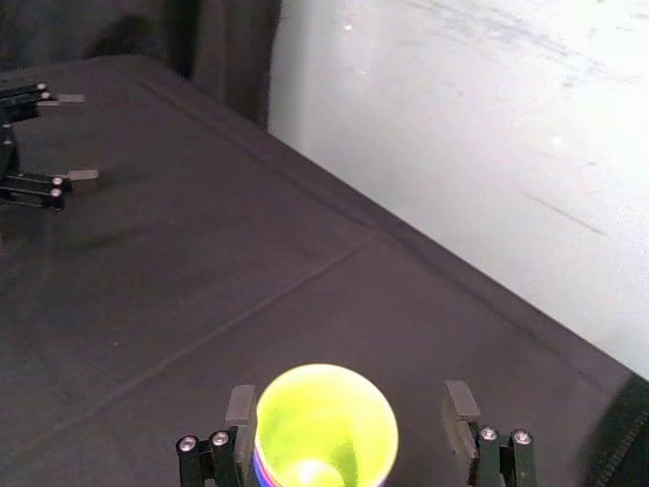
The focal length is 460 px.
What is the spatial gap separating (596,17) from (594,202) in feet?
0.724

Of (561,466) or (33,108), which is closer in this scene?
(561,466)

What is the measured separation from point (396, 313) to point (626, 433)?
0.188 metres

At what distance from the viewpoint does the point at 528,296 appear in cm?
72.4

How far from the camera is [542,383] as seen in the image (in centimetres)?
36.1

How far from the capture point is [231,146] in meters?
0.588

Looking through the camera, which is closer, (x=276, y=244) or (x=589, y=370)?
(x=589, y=370)

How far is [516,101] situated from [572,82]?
0.074 metres

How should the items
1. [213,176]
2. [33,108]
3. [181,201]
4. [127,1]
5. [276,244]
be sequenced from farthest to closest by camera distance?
[127,1] > [213,176] > [181,201] > [276,244] > [33,108]

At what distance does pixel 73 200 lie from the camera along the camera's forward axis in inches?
18.48

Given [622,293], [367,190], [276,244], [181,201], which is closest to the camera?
[276,244]

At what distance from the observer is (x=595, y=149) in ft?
1.893

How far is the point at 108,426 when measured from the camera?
0.974 ft

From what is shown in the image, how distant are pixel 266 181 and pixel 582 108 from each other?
39.8cm

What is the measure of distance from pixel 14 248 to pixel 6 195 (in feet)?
0.380

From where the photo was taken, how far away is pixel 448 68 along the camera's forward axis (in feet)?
2.256

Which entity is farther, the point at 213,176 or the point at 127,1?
the point at 127,1

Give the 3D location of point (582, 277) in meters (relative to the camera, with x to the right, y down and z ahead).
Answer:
(0.363, 0.048, 0.648)

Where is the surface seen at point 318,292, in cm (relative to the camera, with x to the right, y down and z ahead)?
(-0.5, 4.4, 40.9)

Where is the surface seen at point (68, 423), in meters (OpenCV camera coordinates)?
(-0.167, 0.117, 0.296)

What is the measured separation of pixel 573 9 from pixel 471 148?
22.0cm

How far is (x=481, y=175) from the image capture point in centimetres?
71.1

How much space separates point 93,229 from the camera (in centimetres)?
44.0
